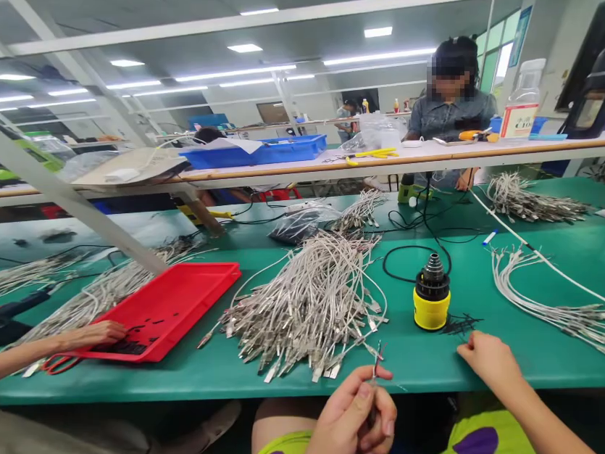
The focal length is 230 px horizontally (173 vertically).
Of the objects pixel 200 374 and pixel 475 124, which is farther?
pixel 475 124

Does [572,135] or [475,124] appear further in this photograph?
[475,124]

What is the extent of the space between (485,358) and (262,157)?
780mm

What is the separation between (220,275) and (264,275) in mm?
132

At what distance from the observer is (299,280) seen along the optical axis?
66.0 cm

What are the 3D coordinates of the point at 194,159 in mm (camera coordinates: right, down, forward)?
(-269, -240, 736)

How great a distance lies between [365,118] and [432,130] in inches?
28.68

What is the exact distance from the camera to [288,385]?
48.2 cm

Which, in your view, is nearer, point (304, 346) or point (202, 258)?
point (304, 346)

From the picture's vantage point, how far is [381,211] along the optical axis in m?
1.092

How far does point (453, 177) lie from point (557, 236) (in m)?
0.702

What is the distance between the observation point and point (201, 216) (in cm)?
121.8

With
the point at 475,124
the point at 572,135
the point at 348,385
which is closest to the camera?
the point at 348,385

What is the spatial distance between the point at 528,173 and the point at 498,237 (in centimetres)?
349.4

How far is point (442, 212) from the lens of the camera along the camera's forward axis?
919 mm

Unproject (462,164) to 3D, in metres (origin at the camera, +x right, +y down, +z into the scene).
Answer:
(0.362, -0.193, 0.446)

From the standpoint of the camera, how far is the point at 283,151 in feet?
2.129

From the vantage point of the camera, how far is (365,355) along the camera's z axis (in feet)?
1.570

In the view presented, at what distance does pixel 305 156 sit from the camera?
65.5cm

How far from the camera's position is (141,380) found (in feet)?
2.129

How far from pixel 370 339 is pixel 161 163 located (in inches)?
33.40

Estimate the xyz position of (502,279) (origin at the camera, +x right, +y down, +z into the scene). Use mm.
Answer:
(573, 206, 521)

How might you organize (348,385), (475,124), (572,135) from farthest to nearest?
(475,124) > (572,135) > (348,385)
